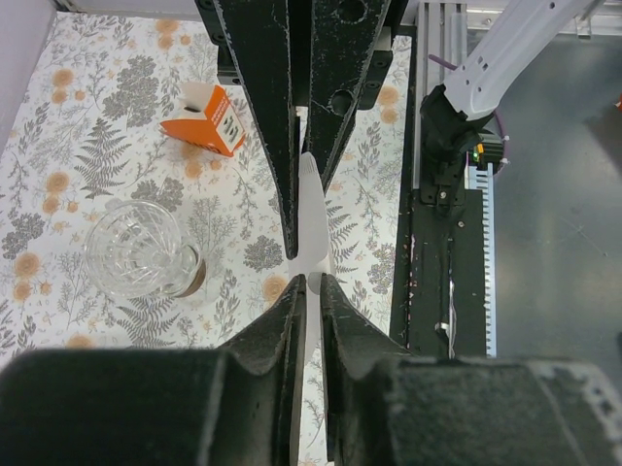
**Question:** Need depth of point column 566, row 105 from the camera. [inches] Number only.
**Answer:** 26

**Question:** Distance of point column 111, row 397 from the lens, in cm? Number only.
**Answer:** 3

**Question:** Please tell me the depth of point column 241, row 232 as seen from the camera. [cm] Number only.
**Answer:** 62

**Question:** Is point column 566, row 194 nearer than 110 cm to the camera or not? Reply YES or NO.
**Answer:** YES

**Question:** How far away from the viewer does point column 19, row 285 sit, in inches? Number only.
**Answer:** 24

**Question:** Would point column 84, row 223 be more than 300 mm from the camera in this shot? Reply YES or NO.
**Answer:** YES

